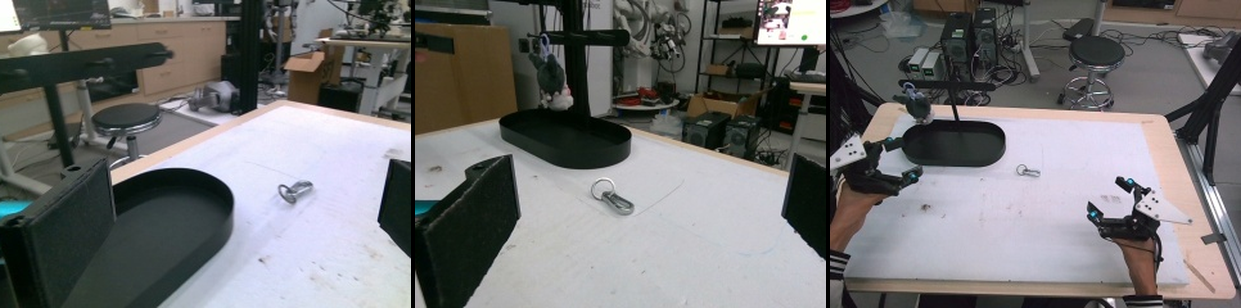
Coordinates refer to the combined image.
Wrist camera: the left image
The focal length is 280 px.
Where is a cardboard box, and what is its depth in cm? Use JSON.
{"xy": [306, 71], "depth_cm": 222.1}
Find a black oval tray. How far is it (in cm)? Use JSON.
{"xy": [203, 193], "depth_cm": 38.1}
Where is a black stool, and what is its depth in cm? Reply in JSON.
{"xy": [126, 118], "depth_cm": 124.9}
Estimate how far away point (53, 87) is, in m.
0.245
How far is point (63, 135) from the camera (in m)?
0.265
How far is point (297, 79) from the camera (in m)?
2.401
